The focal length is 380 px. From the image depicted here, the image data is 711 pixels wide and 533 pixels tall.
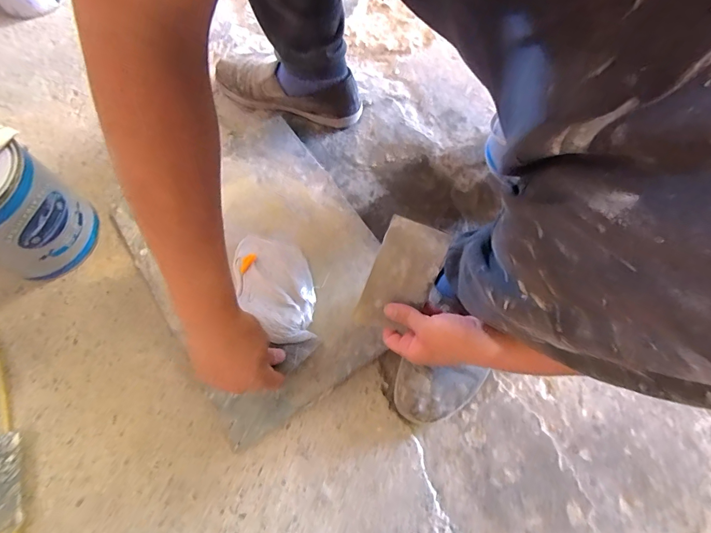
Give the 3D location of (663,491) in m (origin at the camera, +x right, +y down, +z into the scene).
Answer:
(0.398, 0.292, 0.497)

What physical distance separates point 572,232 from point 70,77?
0.945m

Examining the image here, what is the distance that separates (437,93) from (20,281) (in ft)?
2.511

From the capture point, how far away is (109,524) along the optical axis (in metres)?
0.446

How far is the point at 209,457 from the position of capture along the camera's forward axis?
474 millimetres

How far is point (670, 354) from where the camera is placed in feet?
0.496

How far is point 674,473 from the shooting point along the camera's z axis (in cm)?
50.6

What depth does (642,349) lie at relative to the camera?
165 millimetres

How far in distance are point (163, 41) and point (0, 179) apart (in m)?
0.358

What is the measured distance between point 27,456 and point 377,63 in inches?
33.86

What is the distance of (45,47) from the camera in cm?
76.9

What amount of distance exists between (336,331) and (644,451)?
44.1 cm

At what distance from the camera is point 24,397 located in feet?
1.626

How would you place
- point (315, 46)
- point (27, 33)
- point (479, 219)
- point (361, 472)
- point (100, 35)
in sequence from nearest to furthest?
point (100, 35), point (361, 472), point (315, 46), point (479, 219), point (27, 33)

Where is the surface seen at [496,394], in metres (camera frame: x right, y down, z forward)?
(0.195, 0.179, 0.527)

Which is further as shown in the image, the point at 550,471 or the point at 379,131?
the point at 379,131

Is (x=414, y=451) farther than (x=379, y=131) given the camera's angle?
No

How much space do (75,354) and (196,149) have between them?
16.12 inches

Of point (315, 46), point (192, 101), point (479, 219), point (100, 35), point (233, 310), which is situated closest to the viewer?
point (100, 35)

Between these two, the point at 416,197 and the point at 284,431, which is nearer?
the point at 284,431

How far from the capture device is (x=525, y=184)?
0.804 feet

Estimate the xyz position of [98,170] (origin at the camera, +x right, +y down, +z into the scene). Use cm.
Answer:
(-44.2, -16.5, 63.4)

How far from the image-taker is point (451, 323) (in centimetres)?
40.6
